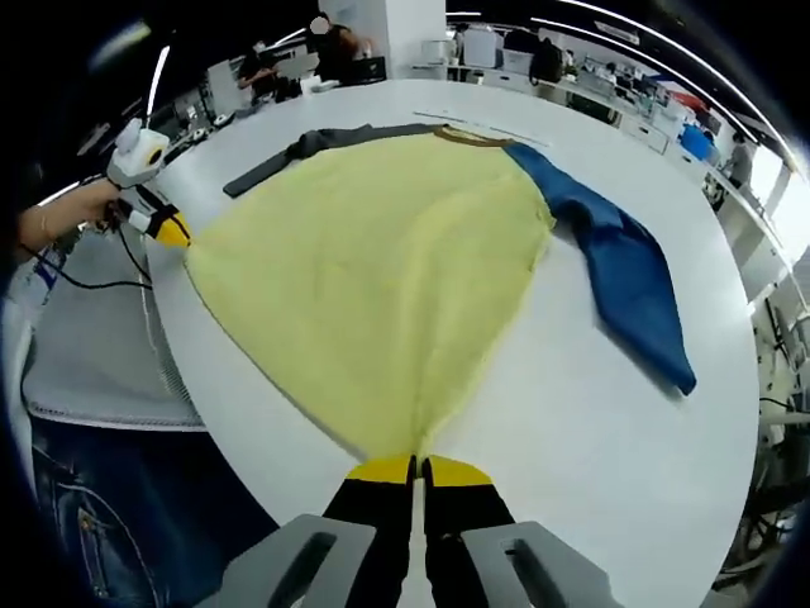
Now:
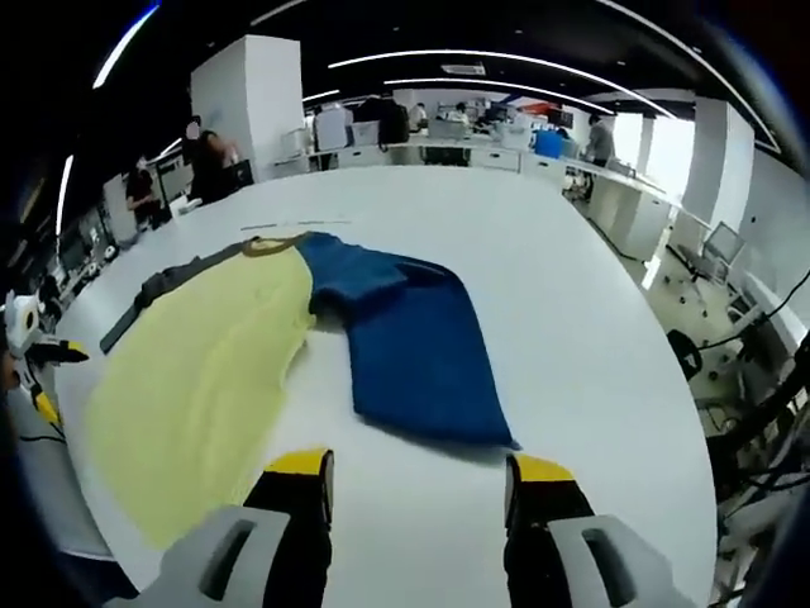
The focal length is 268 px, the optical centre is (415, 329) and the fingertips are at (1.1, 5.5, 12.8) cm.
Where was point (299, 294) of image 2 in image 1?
[528, 193]
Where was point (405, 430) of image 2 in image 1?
[632, 350]
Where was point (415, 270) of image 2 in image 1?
[627, 219]
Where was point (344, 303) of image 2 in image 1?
[590, 221]
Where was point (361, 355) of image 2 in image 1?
[601, 273]
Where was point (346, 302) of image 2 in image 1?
[591, 221]
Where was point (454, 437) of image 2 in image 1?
[662, 367]
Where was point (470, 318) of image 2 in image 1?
[667, 282]
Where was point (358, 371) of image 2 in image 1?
[602, 287]
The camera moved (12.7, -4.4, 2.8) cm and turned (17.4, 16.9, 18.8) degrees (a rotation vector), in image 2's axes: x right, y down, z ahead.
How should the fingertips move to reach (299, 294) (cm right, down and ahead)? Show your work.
Same point in image 1: (528, 193)
Lens distortion: too large to triangulate
Estimated depth ≈ 27.6 cm
Right of the camera ≈ -12.9 cm
Down from the camera ≈ -3.9 cm
Offset = (right, down, depth) − fingertips = (-12.9, -3.9, 27.6) − (1.1, 5.5, 12.8) = (-14.0, -9.4, 14.8) cm
Between the fingers? no
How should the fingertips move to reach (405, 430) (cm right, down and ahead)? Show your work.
Same point in image 1: (632, 350)
Lens distortion: too large to triangulate
Estimated depth ≈ 16.6 cm
Right of the camera ≈ -0.7 cm
Down from the camera ≈ 6.5 cm
Offset = (right, down, depth) − fingertips = (-0.7, 6.5, 16.6) − (1.1, 5.5, 12.8) = (-1.8, 1.0, 3.8) cm
Between the fingers? no
